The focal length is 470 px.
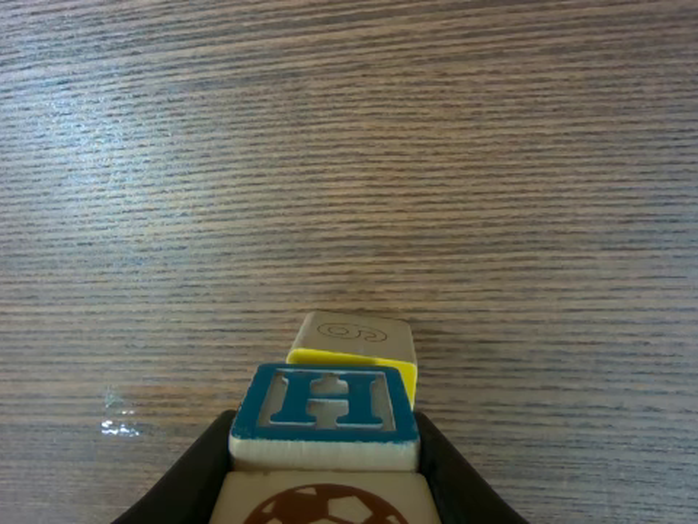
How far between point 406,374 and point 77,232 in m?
0.11

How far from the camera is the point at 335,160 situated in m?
0.13

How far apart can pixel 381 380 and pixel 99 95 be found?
11.2cm

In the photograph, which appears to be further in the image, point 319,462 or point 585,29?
point 585,29

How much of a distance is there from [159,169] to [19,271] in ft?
0.19

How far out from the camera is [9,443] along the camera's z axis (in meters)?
0.15

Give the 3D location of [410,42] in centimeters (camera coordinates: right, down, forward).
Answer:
(1.6, -5.7, 12.3)

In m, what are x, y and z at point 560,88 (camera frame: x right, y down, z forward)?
(0.054, -0.045, 0.123)

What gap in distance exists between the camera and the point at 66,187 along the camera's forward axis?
0.14 m

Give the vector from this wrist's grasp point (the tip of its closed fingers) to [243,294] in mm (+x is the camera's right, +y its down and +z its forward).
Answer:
(-26, -25, 44)

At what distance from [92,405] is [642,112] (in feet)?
0.59

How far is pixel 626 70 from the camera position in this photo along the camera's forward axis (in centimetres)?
12.1

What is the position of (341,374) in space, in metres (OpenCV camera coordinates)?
(-0.002, 0.023, 0.096)

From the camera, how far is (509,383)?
0.14 meters

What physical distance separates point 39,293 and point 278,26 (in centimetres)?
10.9

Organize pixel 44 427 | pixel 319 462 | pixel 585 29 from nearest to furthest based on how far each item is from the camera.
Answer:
pixel 319 462 → pixel 585 29 → pixel 44 427

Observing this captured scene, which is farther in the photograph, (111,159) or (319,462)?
(111,159)

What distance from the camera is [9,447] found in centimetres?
15.4

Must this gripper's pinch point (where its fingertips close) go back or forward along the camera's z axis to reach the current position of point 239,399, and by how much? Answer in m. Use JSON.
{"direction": "forward", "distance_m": 0.050}

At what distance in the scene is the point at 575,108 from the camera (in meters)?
0.12

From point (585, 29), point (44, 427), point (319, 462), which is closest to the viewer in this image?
point (319, 462)

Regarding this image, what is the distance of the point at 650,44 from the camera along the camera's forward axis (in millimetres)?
120

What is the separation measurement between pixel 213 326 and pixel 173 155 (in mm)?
52

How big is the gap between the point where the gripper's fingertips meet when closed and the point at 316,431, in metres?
0.02

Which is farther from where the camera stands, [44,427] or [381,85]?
[44,427]

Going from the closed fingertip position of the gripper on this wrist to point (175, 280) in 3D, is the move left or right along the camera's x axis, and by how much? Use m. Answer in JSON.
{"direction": "left", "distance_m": 0.047}

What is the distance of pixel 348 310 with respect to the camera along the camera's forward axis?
13.7cm
